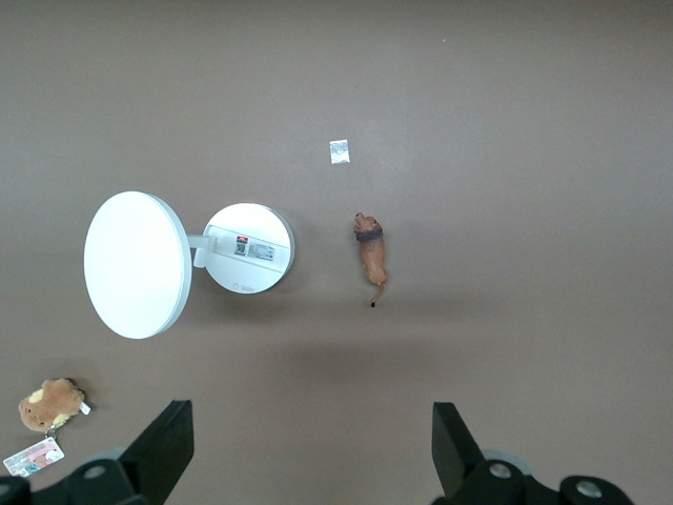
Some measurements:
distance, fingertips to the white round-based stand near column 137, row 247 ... 23 cm
